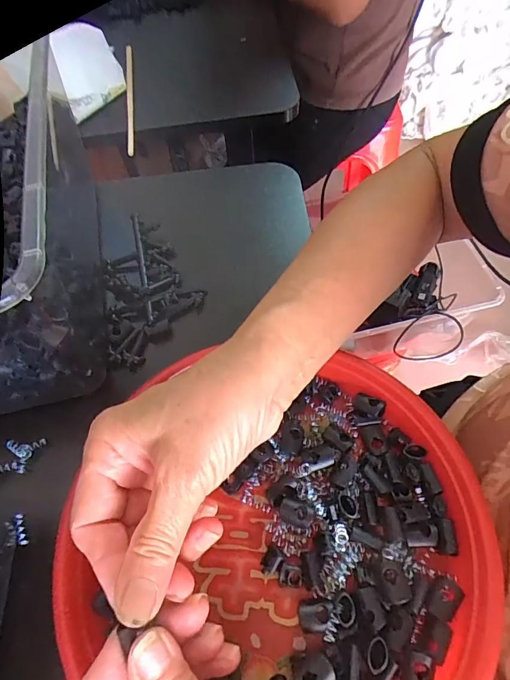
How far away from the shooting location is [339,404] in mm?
281

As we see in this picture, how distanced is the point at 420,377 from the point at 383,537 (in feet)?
3.14

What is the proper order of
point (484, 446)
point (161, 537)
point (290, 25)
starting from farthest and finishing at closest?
point (290, 25) > point (484, 446) > point (161, 537)

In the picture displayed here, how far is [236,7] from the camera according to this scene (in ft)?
2.22

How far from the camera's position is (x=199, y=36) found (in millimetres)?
643

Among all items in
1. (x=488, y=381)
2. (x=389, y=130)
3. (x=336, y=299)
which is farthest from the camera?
(x=389, y=130)

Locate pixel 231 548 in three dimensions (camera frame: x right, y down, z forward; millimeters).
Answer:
(-14, 127, 244)

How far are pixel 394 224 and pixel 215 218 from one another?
193 millimetres

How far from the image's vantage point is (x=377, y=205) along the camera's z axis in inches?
10.98

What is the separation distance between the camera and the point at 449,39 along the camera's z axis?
55.15 inches

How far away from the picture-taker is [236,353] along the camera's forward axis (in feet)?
0.62

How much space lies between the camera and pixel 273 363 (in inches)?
7.38

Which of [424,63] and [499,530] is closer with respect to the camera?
[499,530]

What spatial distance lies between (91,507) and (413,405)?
195mm

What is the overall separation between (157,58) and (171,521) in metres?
0.82

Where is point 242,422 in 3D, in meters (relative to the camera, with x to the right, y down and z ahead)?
(-0.006, 0.036, 0.176)

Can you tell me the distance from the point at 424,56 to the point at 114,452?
1.88 m

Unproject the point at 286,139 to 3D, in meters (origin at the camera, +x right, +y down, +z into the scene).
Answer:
(0.061, -0.389, 0.778)

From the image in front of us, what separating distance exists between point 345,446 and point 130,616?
15.8 cm

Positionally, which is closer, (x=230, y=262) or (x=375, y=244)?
(x=375, y=244)

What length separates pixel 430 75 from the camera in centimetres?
149.2

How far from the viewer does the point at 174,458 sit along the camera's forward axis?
16.5cm
